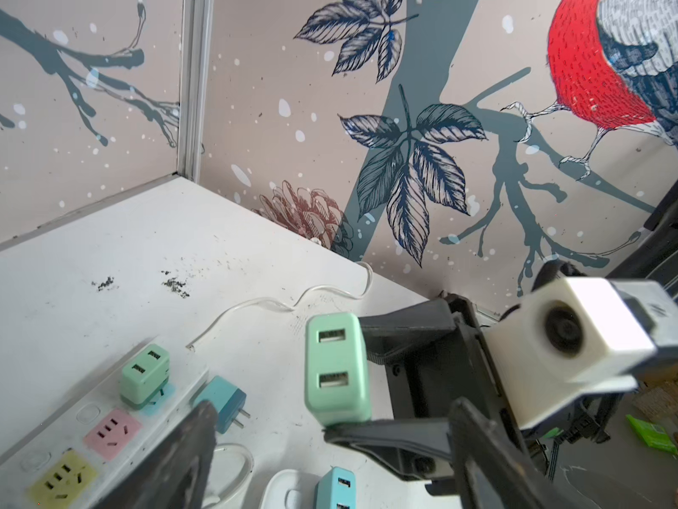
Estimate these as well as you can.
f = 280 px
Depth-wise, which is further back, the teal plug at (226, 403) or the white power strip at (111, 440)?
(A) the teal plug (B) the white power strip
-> (A)
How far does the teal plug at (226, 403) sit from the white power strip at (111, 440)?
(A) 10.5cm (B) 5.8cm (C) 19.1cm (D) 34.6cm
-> (A)
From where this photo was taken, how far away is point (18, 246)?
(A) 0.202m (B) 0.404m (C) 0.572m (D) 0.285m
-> (B)
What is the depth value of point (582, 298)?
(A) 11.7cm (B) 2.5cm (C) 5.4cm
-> (A)
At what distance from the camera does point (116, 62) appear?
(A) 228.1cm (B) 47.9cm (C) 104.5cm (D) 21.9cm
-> (B)
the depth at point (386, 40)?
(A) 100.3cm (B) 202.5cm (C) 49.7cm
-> (C)
